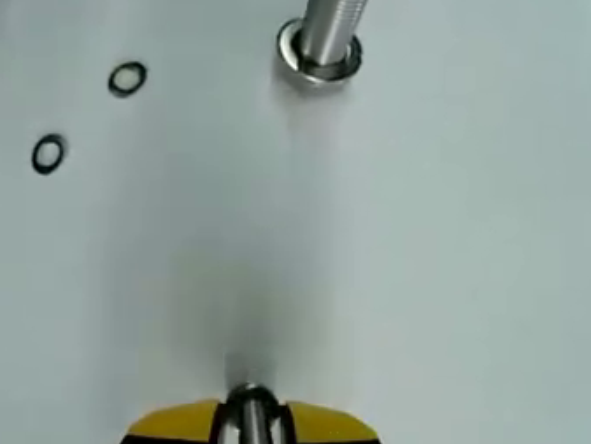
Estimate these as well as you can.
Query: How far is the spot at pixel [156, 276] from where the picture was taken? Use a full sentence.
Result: The spot at pixel [156, 276] appears at a camera distance of 13.2 cm.
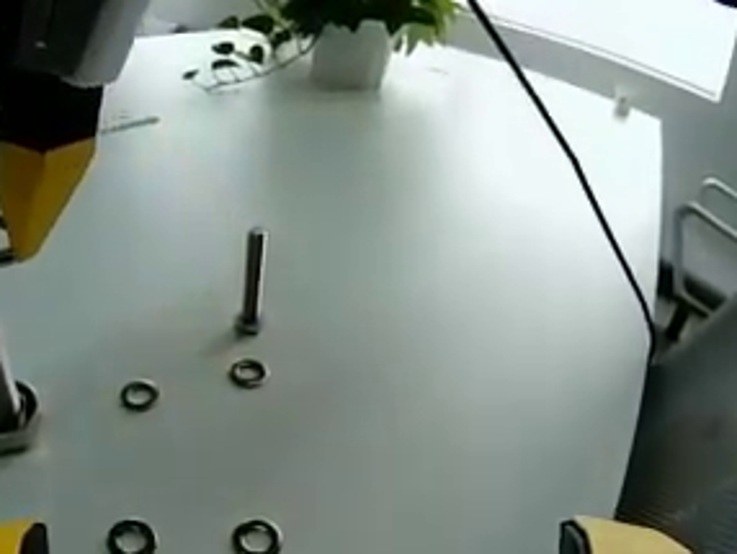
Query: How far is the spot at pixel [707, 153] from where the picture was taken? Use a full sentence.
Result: The spot at pixel [707, 153] appears at a camera distance of 208.0 cm.
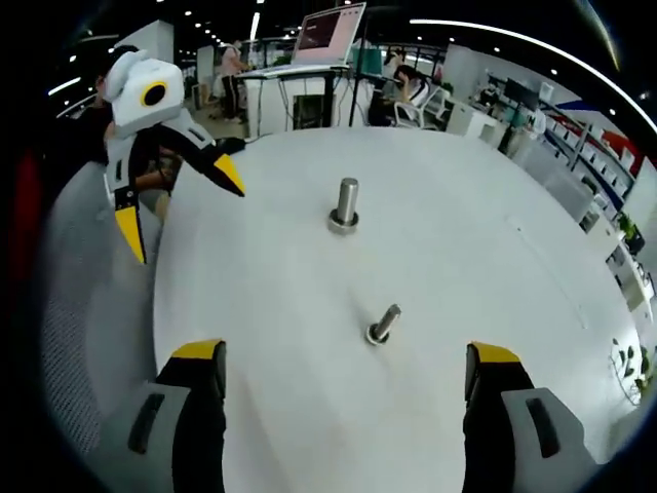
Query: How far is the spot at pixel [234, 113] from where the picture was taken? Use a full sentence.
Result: The spot at pixel [234, 113] appears at a camera distance of 255.2 cm.
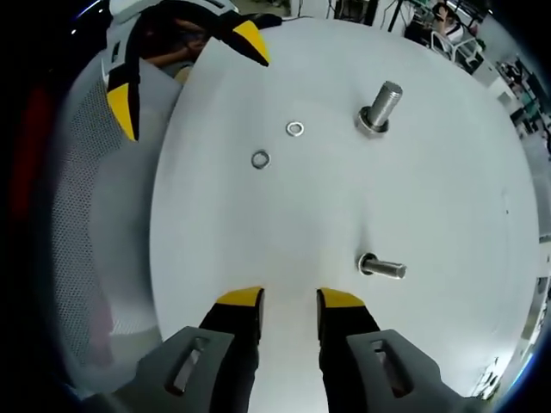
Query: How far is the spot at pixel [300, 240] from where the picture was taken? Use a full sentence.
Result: The spot at pixel [300, 240] appears at a camera distance of 15.2 cm.
